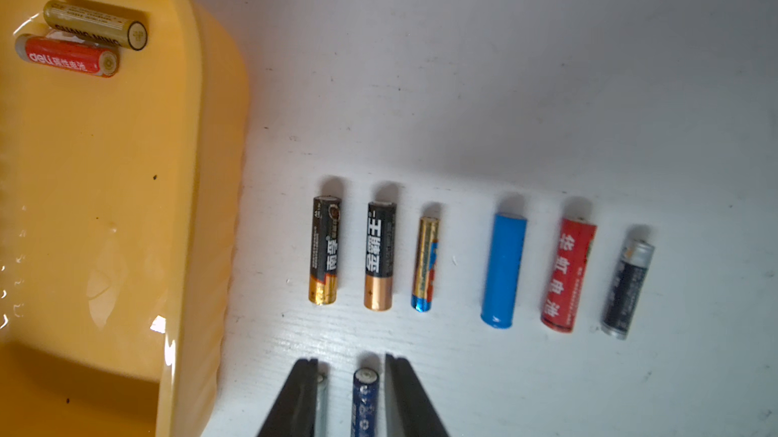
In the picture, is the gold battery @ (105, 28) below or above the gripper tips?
Above
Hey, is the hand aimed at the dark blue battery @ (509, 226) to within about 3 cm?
Nope
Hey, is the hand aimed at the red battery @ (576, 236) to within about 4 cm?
Nope
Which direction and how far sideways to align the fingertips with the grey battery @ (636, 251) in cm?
Right 12.7 cm
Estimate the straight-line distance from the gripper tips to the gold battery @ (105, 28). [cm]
18.0 cm
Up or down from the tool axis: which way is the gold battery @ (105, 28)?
Up
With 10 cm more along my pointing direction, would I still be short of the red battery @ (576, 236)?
Nope
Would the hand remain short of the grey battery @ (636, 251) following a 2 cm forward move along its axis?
Yep
